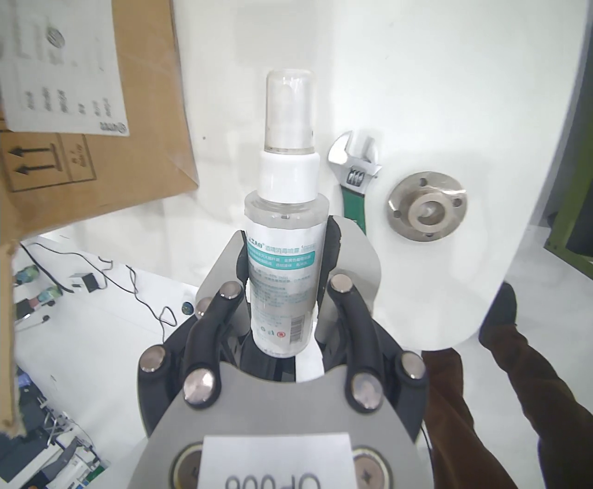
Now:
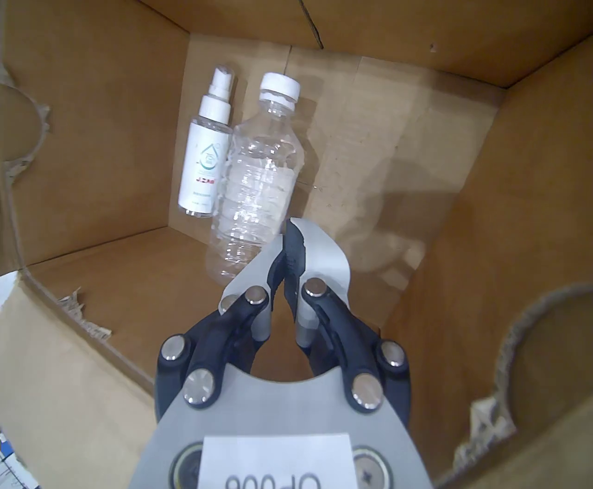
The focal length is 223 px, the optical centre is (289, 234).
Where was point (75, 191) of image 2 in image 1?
out of view
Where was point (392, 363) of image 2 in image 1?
on the gripper
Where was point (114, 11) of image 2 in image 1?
out of view
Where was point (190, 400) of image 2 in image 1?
on the gripper
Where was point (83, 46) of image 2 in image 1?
out of view
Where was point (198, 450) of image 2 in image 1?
on the gripper
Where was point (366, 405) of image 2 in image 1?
on the gripper
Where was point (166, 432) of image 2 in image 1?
on the gripper
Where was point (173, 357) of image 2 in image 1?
on the gripper
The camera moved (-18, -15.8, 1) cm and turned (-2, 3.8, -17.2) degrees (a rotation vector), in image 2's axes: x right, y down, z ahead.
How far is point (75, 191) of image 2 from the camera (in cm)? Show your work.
Same point in image 1: out of view, so can't triangulate
Depth ≈ 18.4 cm
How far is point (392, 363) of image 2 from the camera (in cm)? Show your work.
Same point in image 1: it moves with the camera, so can't triangulate
Depth ≈ 6.7 cm
